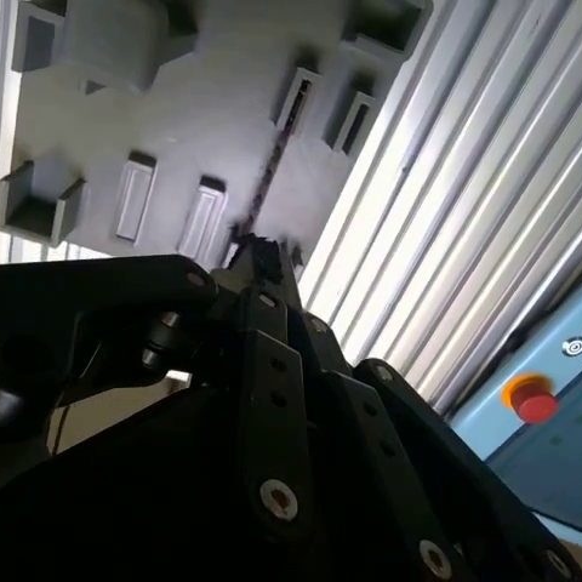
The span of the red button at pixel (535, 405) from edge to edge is 3.0 cm.
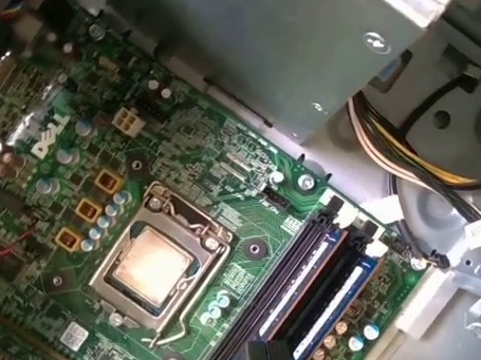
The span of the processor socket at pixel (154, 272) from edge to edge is 5.1 cm.
